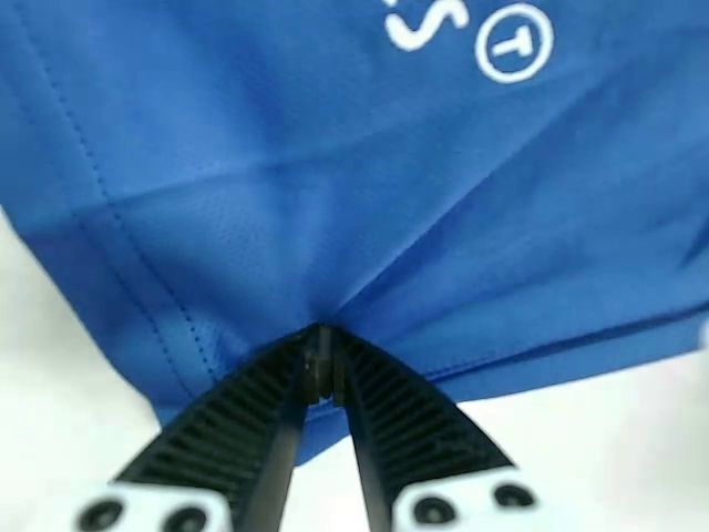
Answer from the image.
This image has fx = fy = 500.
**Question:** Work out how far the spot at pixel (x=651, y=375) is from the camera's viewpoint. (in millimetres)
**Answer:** About 122 mm

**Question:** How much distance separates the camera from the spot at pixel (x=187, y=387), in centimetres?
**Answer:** About 11.4 cm

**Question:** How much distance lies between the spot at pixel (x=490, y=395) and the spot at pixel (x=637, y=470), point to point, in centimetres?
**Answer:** About 5.0 cm

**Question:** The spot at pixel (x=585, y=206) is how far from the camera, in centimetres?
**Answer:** About 11.3 cm

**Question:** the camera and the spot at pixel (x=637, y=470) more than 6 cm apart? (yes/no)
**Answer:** Yes

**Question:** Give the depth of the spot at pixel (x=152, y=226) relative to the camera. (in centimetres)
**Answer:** About 9.6 cm

